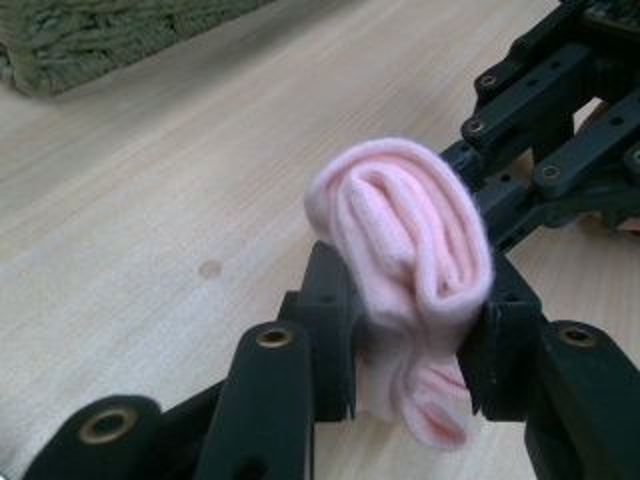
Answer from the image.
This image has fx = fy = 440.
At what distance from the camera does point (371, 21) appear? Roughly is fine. 23 centimetres
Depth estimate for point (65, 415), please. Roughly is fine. 10 centimetres
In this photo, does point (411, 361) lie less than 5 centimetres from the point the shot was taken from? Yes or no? No
